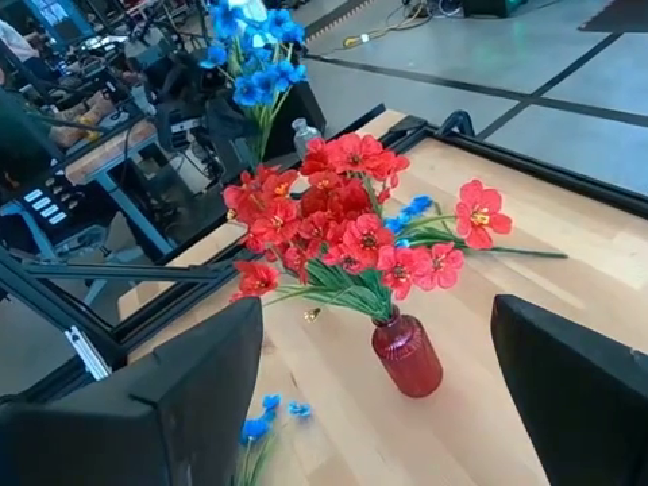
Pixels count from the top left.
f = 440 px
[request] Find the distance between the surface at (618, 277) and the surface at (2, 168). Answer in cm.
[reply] about 216.6 cm
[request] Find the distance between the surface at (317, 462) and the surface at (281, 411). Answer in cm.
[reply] about 9.2 cm
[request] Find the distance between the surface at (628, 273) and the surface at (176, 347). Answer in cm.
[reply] about 57.0 cm
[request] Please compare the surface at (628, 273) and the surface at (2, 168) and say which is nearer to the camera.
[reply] the surface at (628, 273)
